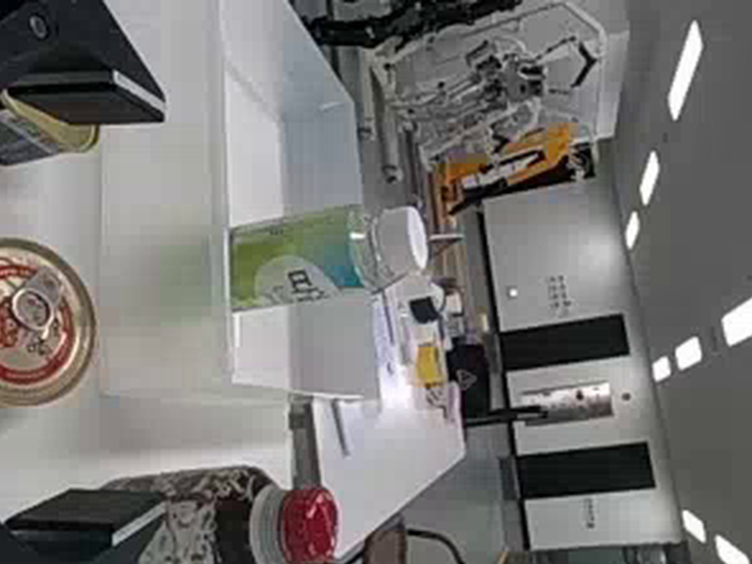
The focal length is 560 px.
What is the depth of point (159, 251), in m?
0.331
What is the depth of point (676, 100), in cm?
547.7
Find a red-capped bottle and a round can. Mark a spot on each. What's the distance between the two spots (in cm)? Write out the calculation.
Red-capped bottle: at (217, 529), depth ≈ 27.0 cm
Round can: at (26, 320), depth ≈ 25.2 cm
Difference in the image plane ≈ 13.1 cm
Depth difference = 27.0 - 25.2 = 1.8 cm
Total distance = √(difference in the image plane² + depth difference²) = √(13.1² + 1.8²) = 13.2 cm
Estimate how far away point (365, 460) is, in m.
1.003
